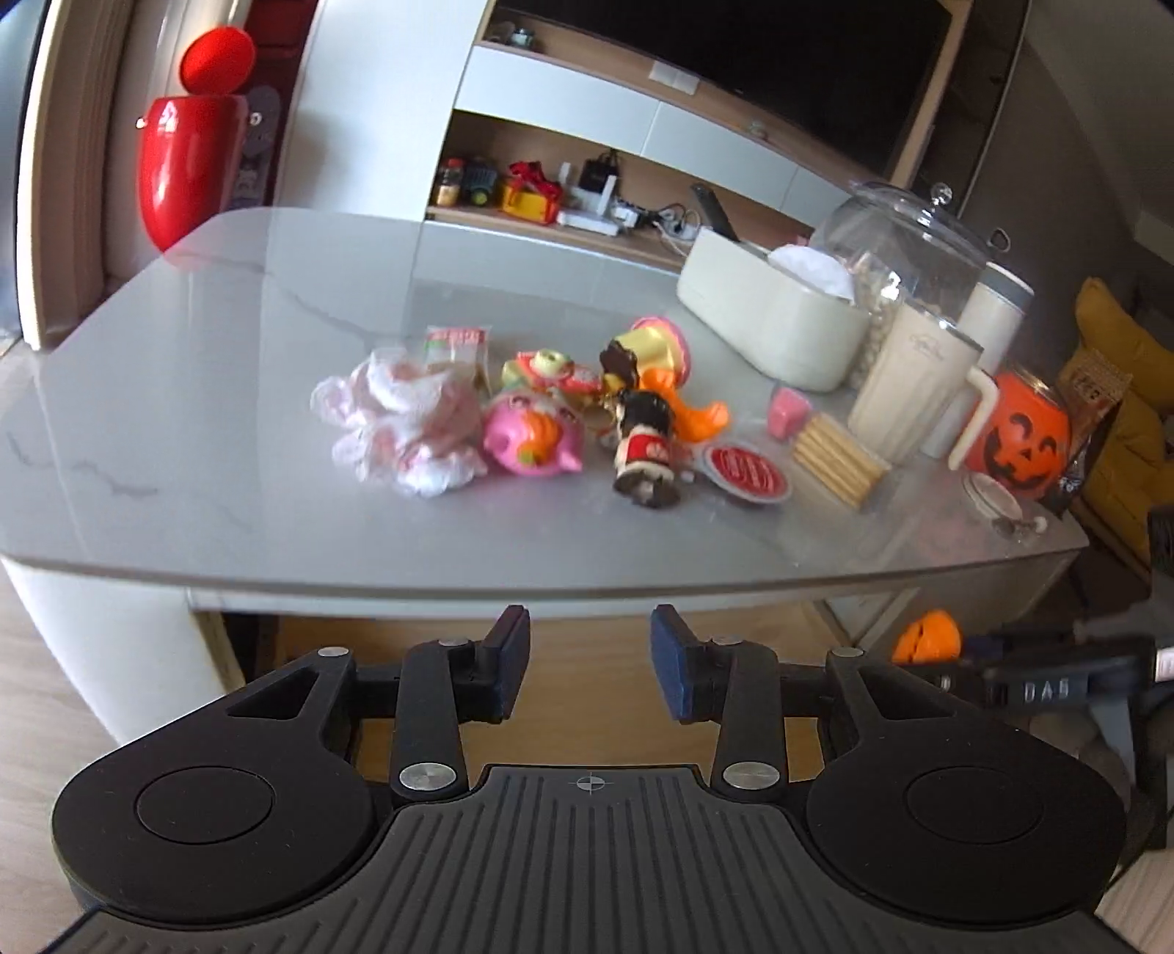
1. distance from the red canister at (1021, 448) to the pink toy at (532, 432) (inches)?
Approximately 19.8 inches.
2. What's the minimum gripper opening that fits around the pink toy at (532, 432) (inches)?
I'd estimate 1.5 inches.
